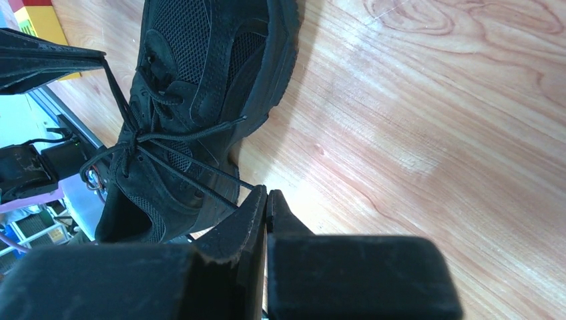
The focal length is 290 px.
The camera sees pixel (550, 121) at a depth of 12 cm.
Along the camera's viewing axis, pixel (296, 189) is 24 cm out.
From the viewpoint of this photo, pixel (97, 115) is 46 cm away.
